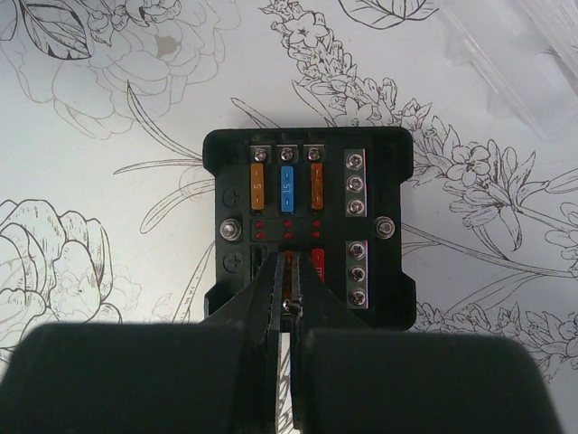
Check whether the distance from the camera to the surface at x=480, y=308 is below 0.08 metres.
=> nope
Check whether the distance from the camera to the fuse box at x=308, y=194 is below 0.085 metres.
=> nope
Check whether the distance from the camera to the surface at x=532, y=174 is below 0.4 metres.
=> yep
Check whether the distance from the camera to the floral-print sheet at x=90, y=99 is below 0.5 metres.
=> yep
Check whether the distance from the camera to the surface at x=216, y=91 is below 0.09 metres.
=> nope
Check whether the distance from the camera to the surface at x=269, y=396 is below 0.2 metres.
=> yep
